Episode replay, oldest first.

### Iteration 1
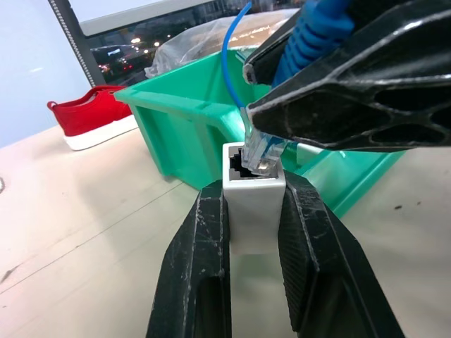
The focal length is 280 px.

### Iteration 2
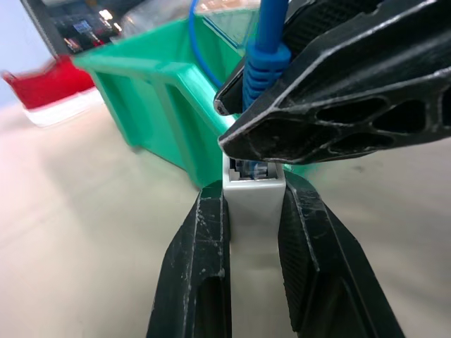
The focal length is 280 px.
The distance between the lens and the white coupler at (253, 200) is 0.078 meters.
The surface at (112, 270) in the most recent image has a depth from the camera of 0.137 meters.
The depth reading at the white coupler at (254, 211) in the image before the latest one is 0.080 meters.
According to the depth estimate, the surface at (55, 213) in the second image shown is 0.195 meters from the camera.
